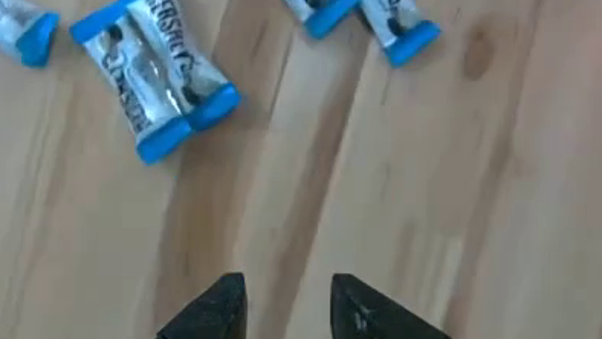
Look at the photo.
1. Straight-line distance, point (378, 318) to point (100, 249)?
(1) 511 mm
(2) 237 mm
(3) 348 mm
2
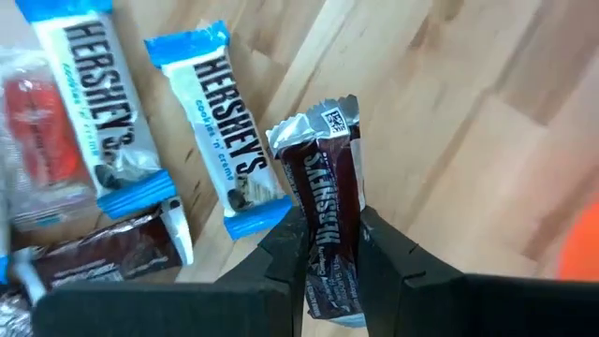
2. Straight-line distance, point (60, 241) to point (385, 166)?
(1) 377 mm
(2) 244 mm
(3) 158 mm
3
